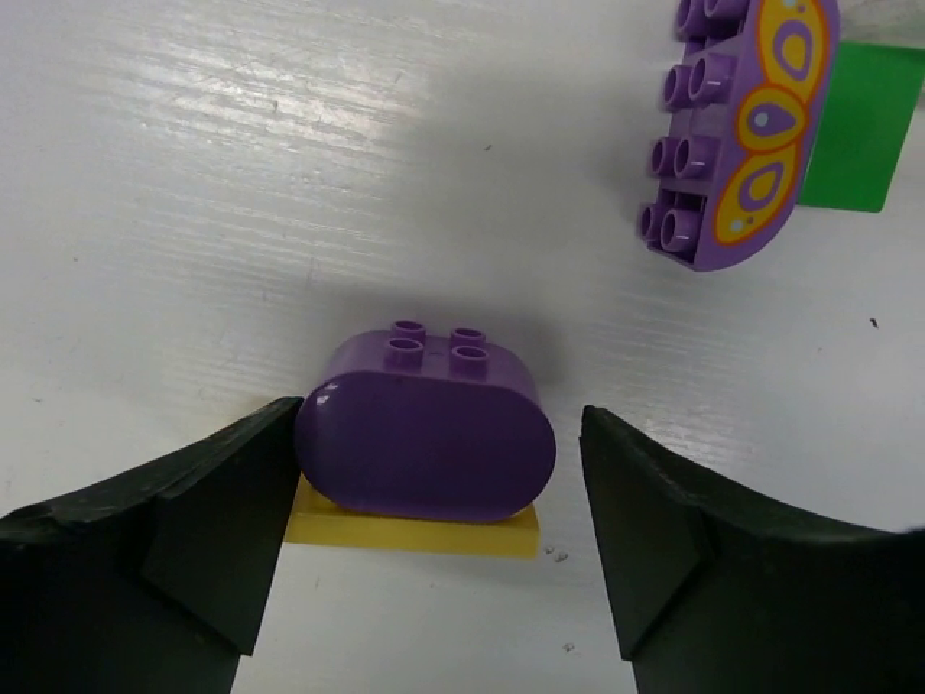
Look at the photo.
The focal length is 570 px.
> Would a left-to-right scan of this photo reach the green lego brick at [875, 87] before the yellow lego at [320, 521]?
no
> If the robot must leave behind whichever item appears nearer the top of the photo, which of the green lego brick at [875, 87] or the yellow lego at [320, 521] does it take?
the yellow lego
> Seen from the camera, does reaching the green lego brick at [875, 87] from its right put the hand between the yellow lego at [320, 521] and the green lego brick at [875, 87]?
no
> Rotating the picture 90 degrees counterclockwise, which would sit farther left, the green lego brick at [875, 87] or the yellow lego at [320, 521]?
the green lego brick
